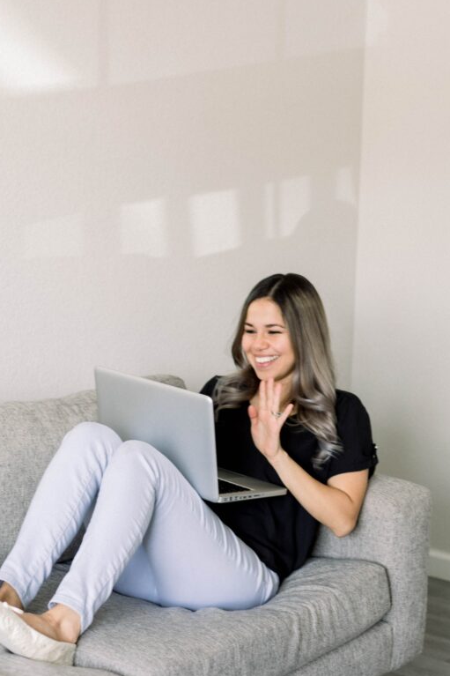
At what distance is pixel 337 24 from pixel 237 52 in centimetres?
62

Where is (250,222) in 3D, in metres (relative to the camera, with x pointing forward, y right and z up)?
(3.66, 0.09, 0.41)

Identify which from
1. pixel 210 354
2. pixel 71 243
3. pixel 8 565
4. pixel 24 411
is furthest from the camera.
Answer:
pixel 210 354

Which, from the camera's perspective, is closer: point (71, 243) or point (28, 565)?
point (28, 565)

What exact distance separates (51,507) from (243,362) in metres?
0.76

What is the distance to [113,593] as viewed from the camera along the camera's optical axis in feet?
7.76

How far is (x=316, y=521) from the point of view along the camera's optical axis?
8.51ft

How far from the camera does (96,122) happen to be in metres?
3.03

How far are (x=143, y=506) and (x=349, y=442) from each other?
64 cm

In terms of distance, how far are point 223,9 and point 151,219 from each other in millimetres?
775

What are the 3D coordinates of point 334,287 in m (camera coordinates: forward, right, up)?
(4.09, 0.43, 0.20)

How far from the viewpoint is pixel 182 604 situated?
2280mm

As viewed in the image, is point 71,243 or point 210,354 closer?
point 71,243

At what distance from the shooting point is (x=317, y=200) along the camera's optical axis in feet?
13.0

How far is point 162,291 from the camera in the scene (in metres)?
3.32

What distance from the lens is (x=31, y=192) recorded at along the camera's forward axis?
2852 millimetres

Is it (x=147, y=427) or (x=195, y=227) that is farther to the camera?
(x=195, y=227)

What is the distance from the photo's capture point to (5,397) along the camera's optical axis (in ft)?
9.29

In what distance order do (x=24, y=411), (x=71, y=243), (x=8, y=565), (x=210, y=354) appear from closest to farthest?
(x=8, y=565) → (x=24, y=411) → (x=71, y=243) → (x=210, y=354)

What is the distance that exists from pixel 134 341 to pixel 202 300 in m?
0.36

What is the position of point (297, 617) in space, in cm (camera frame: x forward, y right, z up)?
(223, 16, -60)

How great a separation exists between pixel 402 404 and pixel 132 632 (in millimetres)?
2187

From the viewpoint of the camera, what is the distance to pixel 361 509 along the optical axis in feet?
8.38
